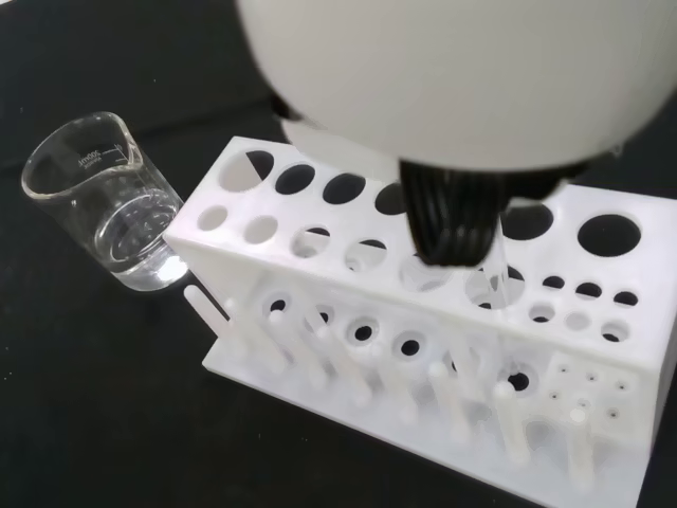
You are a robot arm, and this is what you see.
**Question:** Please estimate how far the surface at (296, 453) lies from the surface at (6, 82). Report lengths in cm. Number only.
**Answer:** 54.7

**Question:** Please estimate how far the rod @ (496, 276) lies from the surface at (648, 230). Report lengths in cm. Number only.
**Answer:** 5.7

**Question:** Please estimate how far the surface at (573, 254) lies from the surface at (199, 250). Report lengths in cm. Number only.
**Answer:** 17.4

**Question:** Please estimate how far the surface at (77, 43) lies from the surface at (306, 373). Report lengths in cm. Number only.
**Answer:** 50.1

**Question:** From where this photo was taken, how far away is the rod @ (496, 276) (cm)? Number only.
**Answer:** 25.8

